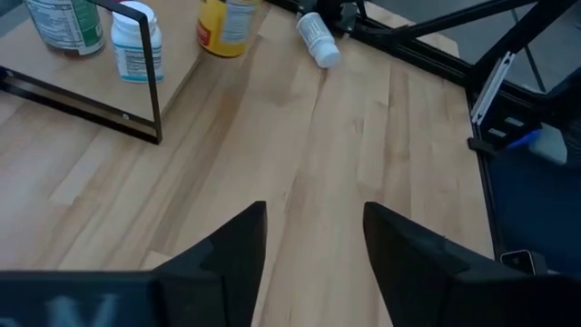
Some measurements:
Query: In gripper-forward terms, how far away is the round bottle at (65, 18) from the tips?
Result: 0.242 m
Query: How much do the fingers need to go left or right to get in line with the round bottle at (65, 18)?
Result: 0.249 m to the left
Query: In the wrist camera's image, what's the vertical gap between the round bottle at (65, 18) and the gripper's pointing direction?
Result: 0.097 m up
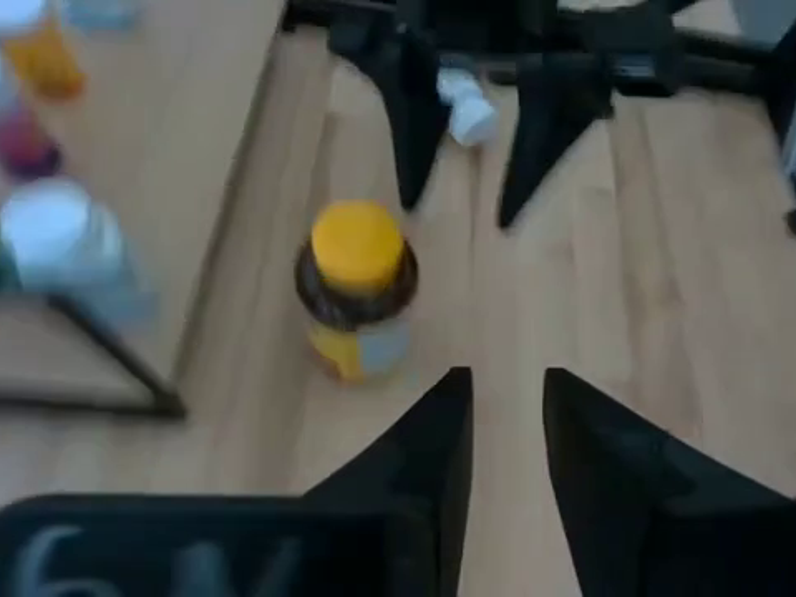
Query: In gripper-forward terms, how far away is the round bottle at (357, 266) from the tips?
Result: 0.167 m
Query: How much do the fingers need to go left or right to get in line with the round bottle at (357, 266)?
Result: 0.066 m to the left
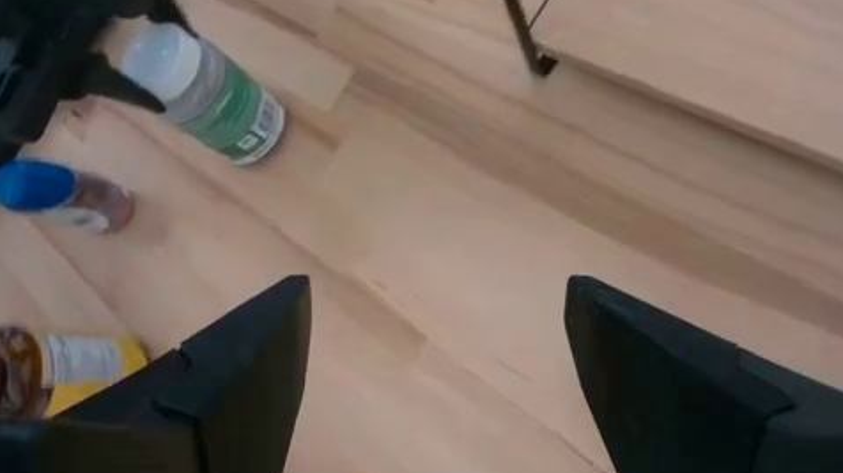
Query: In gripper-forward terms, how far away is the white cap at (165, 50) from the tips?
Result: 0.278 m
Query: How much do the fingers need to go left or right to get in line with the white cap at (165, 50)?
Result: 0.154 m to the left
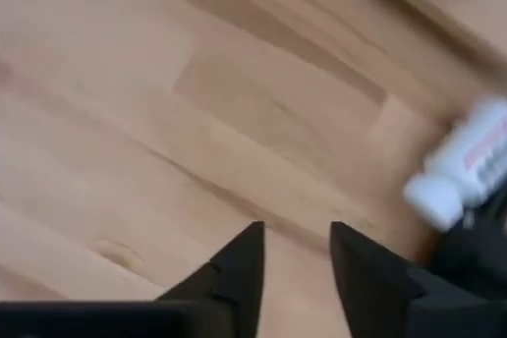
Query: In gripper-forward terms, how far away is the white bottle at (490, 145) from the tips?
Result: 0.121 m
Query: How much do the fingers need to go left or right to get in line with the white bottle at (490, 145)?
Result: 0.144 m to the right
